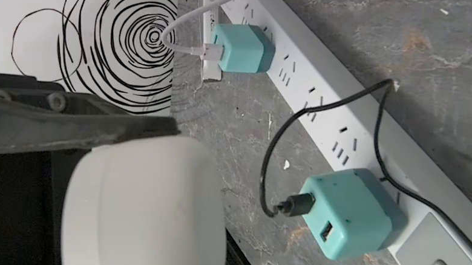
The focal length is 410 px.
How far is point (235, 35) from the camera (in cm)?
36.8
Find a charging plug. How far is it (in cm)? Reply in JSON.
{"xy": [351, 214], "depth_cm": 23.4}
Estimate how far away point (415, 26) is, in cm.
26.4
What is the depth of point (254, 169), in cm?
43.8
